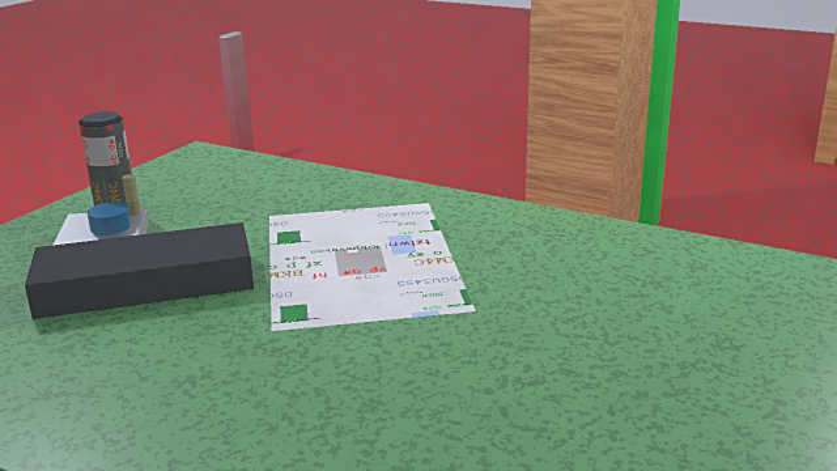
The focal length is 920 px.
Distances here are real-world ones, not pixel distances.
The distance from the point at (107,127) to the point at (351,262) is 35.5 cm.
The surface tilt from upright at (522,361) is 90°.
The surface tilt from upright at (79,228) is 90°.
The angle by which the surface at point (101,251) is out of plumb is 90°.
